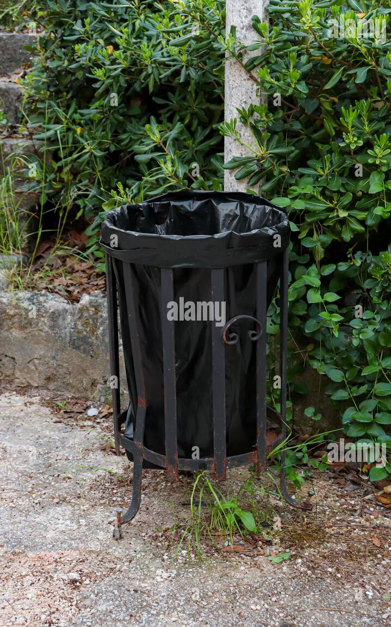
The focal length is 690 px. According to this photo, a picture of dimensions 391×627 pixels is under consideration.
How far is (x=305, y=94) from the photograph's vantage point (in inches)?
106

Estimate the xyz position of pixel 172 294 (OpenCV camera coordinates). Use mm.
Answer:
(-76, -62, 2228)

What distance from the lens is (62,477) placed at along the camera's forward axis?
2927 millimetres

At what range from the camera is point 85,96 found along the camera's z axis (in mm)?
3826

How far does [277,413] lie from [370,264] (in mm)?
694

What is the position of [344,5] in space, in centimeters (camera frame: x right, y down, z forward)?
(65, -135, 307)

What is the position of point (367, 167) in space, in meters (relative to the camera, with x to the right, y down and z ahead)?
(0.66, -0.56, 2.67)

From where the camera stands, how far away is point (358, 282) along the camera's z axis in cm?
275

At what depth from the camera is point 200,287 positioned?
2.25 meters

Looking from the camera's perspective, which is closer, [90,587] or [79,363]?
[90,587]

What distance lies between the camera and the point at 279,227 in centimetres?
234

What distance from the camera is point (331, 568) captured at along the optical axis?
92.7 inches

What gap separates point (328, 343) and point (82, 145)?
6.05ft

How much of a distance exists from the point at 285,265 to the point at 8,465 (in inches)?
59.4

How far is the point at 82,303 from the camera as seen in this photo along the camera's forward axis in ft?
11.4

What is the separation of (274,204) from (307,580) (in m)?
1.36

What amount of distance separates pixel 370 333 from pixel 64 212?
7.04 feet

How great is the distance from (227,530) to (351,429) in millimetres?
646

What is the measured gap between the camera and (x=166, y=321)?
7.36 feet

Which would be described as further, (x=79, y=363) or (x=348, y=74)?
(x=79, y=363)

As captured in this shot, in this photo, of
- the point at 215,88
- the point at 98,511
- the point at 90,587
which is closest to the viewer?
the point at 90,587

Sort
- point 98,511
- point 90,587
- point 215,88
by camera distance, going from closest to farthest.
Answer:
point 90,587 < point 98,511 < point 215,88

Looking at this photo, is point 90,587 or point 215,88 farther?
point 215,88
